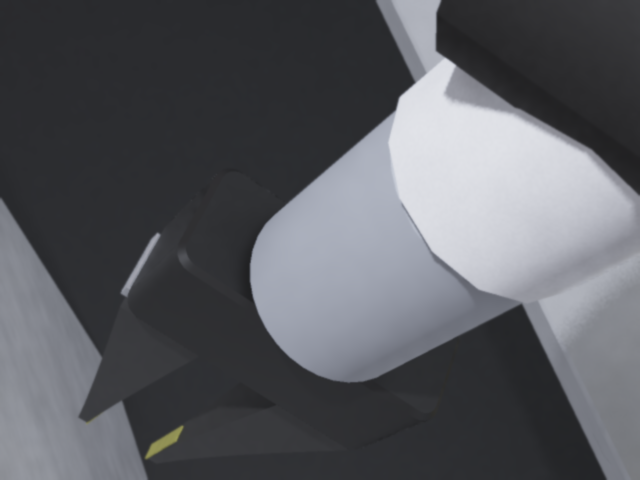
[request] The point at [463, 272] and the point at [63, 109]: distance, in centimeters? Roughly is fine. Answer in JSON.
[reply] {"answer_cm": 143}
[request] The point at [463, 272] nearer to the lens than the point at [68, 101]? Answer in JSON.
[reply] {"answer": true}
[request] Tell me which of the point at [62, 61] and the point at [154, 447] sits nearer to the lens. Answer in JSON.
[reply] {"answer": "point at [154, 447]"}
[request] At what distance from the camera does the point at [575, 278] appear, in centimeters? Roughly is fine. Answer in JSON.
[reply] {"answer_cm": 21}
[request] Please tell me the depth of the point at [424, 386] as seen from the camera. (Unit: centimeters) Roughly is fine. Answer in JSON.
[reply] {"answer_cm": 29}
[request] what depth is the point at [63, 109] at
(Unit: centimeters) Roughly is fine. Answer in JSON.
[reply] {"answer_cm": 157}
